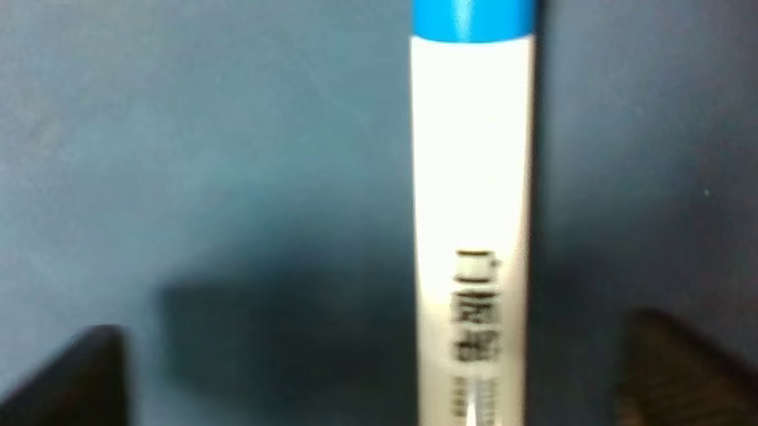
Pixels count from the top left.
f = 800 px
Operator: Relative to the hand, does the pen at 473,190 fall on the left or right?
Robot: Right
